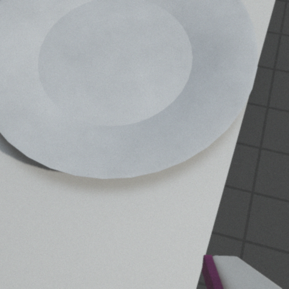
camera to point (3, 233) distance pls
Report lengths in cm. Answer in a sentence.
Point (3, 233) lies at roughly 29 cm from the camera.
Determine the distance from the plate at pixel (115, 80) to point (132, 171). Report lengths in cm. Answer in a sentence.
Point (132, 171) lies at a distance from the plate at pixel (115, 80) of about 8 cm.
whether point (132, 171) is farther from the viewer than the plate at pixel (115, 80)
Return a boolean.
False
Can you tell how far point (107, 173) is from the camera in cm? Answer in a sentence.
The range from the camera to point (107, 173) is 29 cm.
